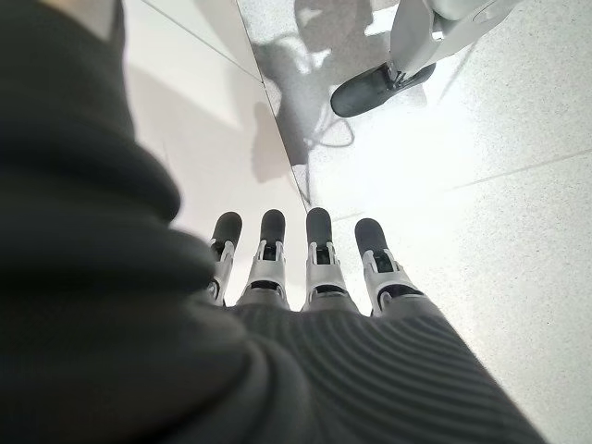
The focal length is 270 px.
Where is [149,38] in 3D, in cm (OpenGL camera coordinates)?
(-9.5, 14.5, -21.1)

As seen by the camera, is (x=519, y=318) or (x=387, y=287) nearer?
(x=387, y=287)

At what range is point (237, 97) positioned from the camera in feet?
1.220

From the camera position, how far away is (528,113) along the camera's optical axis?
479 millimetres

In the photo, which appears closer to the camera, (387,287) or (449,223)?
(387,287)

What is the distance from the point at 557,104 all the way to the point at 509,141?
9.1cm

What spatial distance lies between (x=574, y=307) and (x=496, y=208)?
254mm

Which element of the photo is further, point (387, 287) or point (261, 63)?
point (261, 63)

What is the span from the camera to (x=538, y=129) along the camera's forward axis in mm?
480

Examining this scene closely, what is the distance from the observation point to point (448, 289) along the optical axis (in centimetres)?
58.0

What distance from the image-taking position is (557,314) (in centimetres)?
53.6

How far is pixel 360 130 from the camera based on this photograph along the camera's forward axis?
21.86 inches

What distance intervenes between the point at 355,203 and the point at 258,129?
27.5 cm

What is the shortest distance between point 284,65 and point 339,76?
112 mm

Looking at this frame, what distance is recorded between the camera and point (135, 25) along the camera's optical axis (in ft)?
0.653

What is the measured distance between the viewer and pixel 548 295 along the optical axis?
1.753ft

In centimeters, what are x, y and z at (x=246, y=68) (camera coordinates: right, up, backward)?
(-4.1, 25.2, -44.0)
